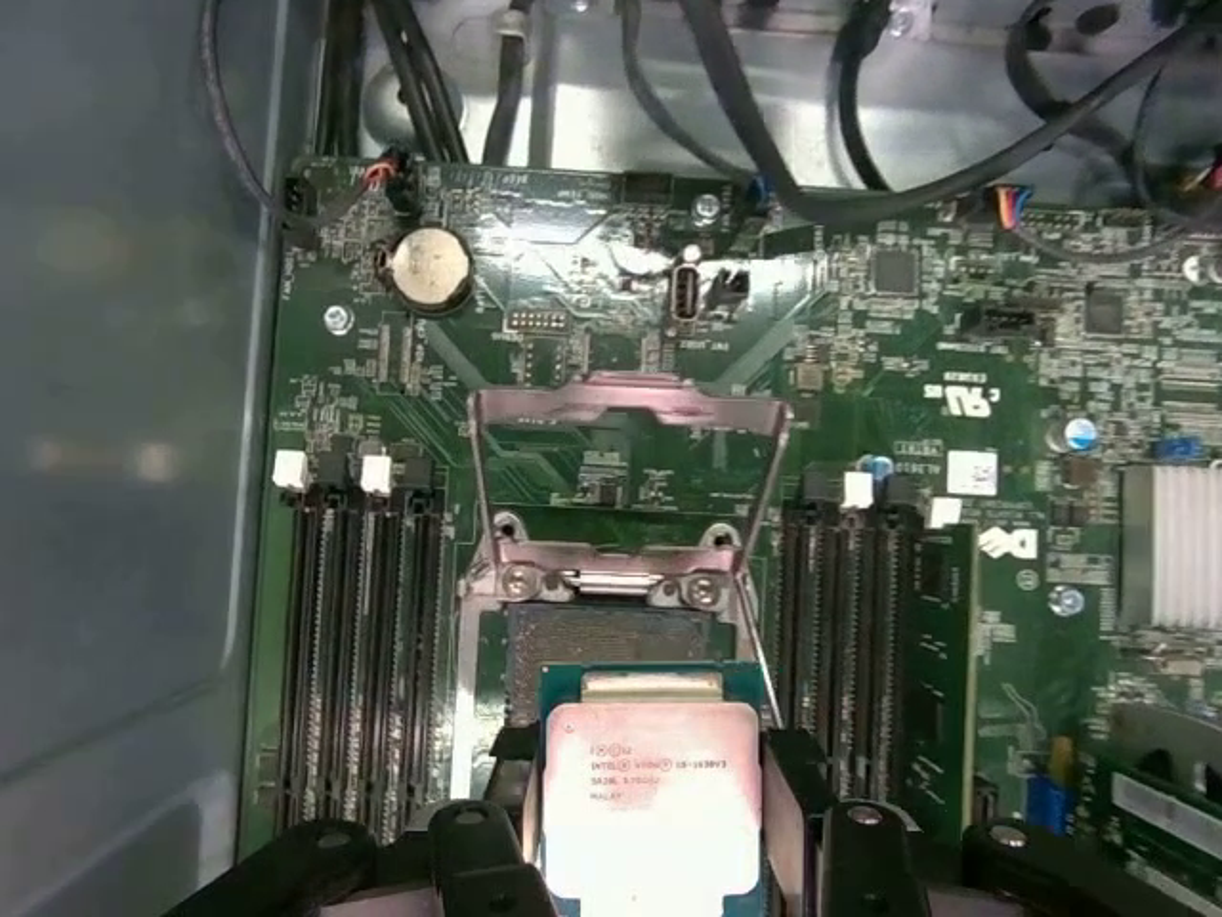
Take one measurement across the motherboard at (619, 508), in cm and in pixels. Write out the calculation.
Real span ≈ 24.4 cm
Edges: (264, 508), (1205, 508)
Span in the image = 1205 − 264 = 941 px
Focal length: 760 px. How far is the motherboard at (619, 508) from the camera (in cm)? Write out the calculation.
Depth = focal length × real span / span in the image = 760 × 24.4 / 941 = 19.7 cm
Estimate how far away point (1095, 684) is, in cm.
20.0
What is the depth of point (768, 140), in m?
0.17
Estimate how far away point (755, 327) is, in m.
0.20
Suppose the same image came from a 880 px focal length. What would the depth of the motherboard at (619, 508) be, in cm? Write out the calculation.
Depth = focal length × real span / span in the image = 880 × 24.4 / 941 = 22.8 cm
